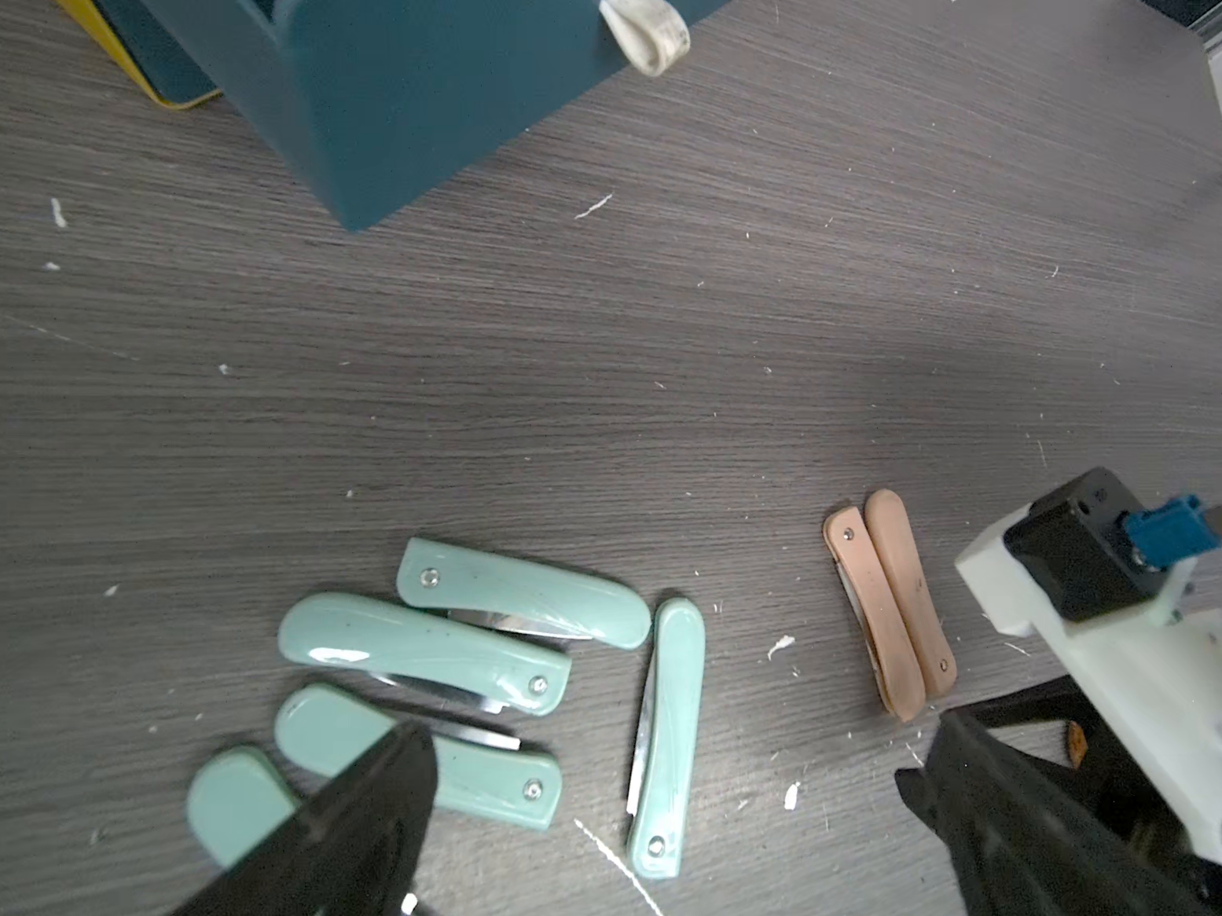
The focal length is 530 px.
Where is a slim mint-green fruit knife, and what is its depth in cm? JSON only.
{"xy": [505, 594], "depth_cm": 20.0}
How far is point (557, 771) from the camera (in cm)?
19.6
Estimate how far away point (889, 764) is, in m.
0.259
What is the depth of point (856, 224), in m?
0.322
